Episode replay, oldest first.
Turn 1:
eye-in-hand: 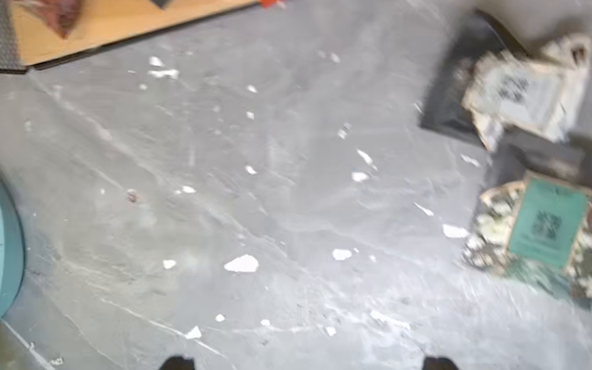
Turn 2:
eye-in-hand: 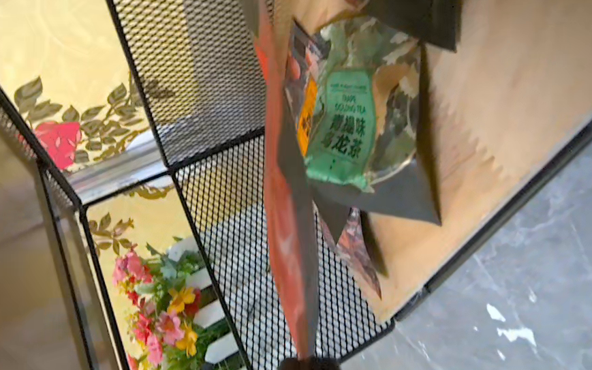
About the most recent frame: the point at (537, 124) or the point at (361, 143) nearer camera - the point at (537, 124)
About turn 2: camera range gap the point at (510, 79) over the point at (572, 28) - 0.023 m
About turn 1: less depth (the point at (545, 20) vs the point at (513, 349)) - the point at (545, 20)
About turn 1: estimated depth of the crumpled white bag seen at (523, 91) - 0.269 m
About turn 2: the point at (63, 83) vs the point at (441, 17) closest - the point at (441, 17)
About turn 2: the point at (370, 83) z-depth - 0.172 m
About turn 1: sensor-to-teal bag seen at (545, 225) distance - 0.286 m
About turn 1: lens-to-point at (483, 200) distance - 0.296 m
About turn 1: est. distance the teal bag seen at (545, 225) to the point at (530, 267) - 0.027 m
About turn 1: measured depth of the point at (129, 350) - 0.402 m
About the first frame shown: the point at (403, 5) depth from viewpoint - 0.286 m
